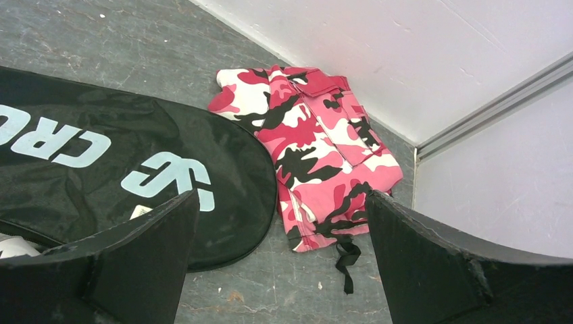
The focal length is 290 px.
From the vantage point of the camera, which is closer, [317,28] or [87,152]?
[87,152]

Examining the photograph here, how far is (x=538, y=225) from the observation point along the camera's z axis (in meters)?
0.38

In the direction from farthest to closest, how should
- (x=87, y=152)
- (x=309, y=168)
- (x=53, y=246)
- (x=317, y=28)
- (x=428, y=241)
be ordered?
(x=317, y=28), (x=309, y=168), (x=87, y=152), (x=53, y=246), (x=428, y=241)

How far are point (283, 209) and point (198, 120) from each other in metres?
0.18

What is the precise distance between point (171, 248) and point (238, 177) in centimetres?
29.2

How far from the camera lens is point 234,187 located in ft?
1.30

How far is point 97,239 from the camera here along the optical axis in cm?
8.5

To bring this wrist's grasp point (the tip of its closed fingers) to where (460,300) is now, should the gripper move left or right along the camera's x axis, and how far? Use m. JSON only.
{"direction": "right", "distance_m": 0.044}

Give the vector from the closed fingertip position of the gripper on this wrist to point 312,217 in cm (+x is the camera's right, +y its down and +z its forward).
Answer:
(4.1, 6.2, 27.4)

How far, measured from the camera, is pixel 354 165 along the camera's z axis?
0.50 metres

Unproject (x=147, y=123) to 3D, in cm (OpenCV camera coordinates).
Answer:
(-18.2, -5.2, 38.6)

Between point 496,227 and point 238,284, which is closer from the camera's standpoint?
point 238,284

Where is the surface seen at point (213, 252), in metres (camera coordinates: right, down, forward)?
(-0.086, 0.108, 0.353)

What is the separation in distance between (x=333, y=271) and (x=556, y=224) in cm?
29.2

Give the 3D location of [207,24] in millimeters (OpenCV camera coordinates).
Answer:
(-148, -262, 550)

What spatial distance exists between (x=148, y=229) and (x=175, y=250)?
2.6 cm

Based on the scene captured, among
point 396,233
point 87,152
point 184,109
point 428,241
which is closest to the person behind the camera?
point 428,241

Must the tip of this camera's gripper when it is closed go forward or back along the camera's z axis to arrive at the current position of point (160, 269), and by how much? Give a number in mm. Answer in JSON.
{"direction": "back", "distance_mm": 47}

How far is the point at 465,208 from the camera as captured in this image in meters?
0.50

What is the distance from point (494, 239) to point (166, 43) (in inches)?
23.68

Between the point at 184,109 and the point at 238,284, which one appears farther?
the point at 184,109

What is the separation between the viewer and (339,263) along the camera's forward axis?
1.437 ft

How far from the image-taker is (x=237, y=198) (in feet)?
1.28

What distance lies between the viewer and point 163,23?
19.99 inches

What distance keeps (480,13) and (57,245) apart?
646 mm

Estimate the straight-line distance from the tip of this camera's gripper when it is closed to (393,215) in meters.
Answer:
0.06

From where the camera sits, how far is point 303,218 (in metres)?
0.43
